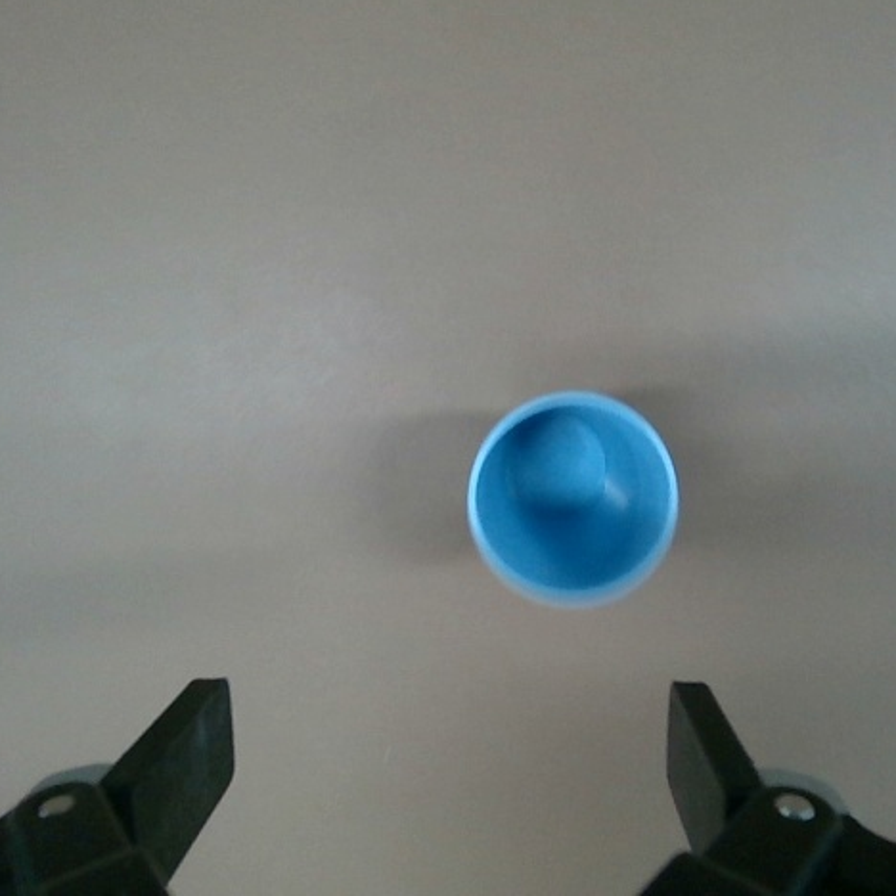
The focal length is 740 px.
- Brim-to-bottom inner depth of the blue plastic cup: 100 mm
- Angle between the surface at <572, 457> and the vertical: 88°
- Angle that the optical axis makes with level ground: 83°
